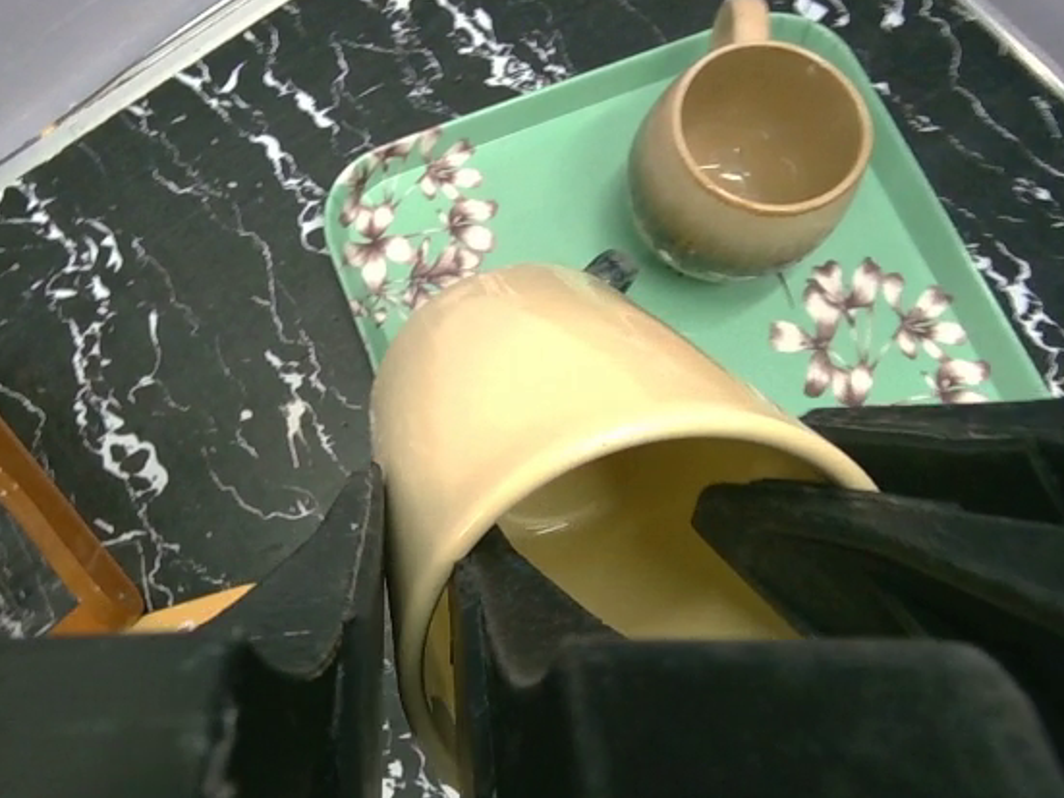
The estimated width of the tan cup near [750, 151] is 0.093m.
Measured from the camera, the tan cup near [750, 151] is 0.385m away.
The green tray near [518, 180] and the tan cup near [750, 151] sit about 0.120m from each other.
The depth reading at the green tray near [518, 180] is 0.418m.
